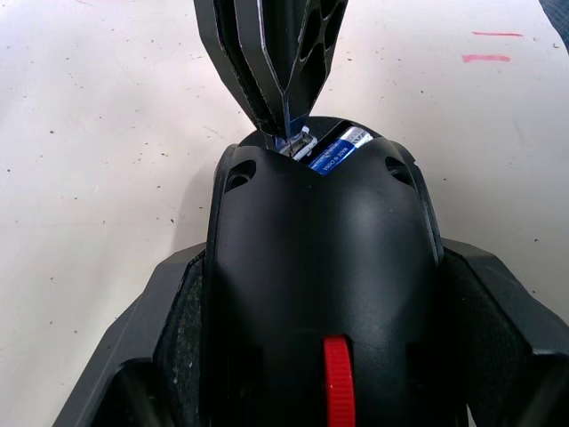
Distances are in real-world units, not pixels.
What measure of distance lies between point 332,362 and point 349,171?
1.94 inches

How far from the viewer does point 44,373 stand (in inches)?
3.63

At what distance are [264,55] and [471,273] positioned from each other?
61 mm

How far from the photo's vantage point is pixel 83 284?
4.16 inches

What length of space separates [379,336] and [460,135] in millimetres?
98

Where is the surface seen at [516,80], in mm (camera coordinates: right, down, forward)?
(103, -60, 152)

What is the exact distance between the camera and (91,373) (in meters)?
0.06

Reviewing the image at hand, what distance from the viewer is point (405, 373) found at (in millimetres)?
70

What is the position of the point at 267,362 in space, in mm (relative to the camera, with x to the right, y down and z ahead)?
(-3, 29, 70)

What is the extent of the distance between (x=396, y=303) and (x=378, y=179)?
3.4 cm

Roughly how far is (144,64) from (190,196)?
82mm

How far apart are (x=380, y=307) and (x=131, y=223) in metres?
0.09

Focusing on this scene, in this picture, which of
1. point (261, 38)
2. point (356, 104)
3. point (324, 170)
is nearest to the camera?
point (261, 38)

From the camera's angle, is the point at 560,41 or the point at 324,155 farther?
the point at 560,41

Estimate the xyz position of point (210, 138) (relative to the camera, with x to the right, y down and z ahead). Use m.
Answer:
(-0.029, -0.030, 0.136)

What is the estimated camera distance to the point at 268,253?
0.08 metres

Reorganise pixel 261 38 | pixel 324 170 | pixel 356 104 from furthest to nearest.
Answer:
pixel 356 104, pixel 324 170, pixel 261 38

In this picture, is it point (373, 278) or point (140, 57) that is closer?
point (373, 278)

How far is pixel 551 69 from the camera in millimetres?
155

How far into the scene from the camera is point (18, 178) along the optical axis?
12.8 cm

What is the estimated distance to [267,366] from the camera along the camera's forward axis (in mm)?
70

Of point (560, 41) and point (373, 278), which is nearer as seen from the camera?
point (373, 278)

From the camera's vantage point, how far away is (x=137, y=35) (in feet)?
0.57
